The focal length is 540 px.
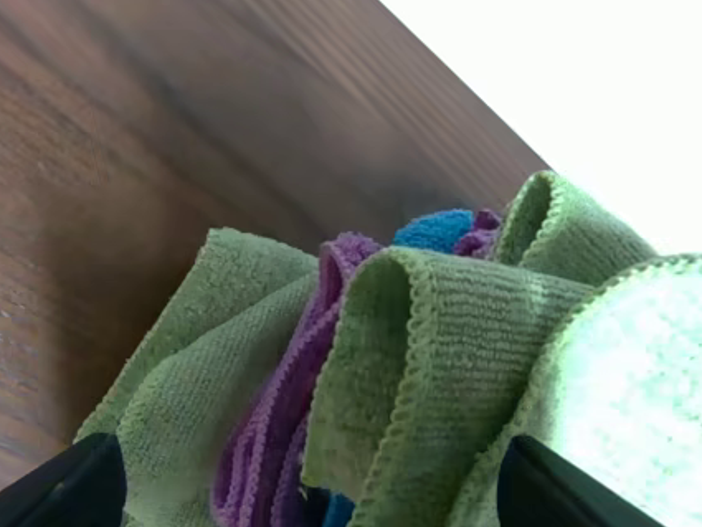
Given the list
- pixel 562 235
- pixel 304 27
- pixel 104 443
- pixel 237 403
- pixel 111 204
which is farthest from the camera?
pixel 304 27

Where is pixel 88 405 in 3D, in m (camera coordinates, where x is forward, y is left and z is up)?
(0.171, 0.087, -0.047)

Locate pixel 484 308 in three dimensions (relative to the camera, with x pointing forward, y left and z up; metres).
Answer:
(0.099, -0.024, -0.008)

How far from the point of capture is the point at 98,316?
17.7 cm

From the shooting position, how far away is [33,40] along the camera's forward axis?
179mm

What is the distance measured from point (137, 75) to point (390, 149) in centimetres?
12.5

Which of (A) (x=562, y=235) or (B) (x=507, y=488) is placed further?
(A) (x=562, y=235)

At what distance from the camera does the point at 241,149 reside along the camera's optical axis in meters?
0.222

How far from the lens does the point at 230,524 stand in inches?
5.86

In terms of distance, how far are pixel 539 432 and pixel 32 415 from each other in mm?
148

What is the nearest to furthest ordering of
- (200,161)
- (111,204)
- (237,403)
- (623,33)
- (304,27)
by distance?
(237,403) < (111,204) < (200,161) < (304,27) < (623,33)

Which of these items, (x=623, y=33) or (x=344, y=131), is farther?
(x=623, y=33)

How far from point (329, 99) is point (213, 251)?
112 mm

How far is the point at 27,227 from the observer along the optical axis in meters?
0.168

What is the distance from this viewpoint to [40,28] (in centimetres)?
18.1

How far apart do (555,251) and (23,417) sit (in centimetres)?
16.1

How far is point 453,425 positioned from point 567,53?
0.273 meters

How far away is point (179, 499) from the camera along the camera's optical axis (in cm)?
14.9

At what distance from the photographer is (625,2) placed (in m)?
0.276

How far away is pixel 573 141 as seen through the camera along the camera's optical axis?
357 millimetres

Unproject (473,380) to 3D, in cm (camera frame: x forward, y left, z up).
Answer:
(9.8, -2.2, -2.1)

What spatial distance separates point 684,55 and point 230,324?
0.898 feet

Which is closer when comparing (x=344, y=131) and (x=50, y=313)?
(x=50, y=313)
